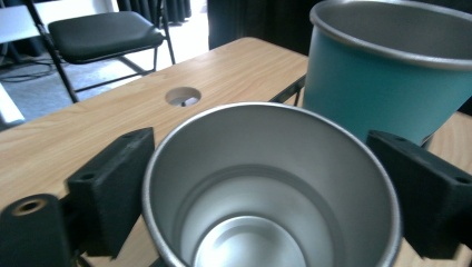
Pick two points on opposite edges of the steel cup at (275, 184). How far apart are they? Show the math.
Real span ≈ 6.8 cm
Edge pixels: (144, 184), (391, 184)
Span in the image = 391 − 144 = 247 px
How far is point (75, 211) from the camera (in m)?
0.063
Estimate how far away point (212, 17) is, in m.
1.335
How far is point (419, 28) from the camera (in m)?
0.135
